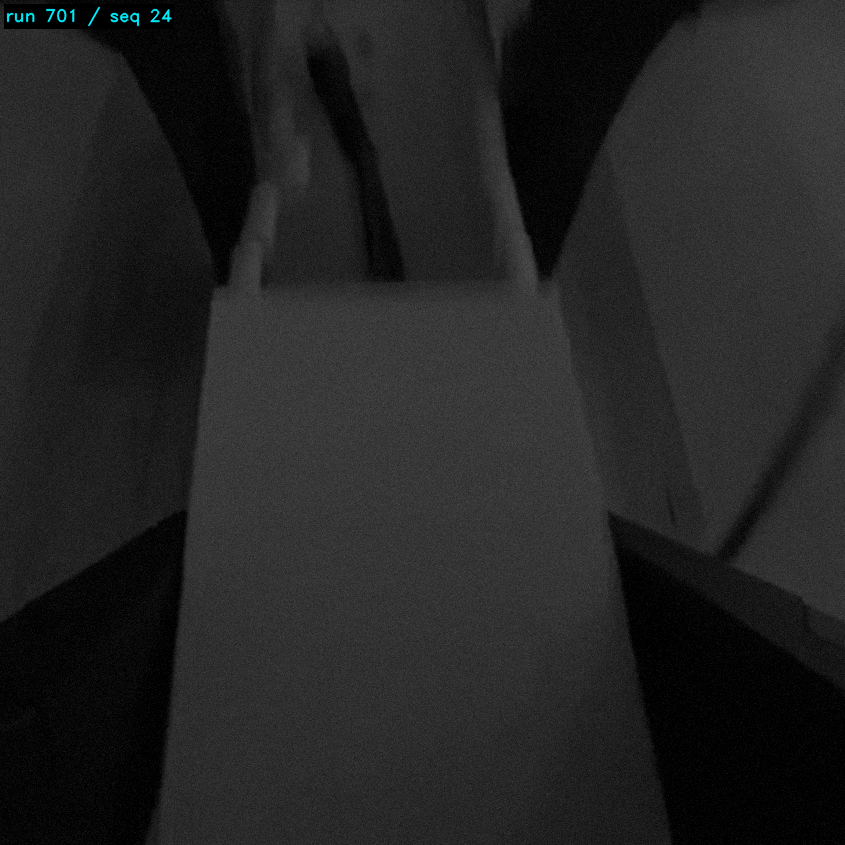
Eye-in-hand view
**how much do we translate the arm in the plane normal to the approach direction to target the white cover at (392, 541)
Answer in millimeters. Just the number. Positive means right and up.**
(-5, 10)

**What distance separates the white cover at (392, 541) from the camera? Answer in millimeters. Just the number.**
92

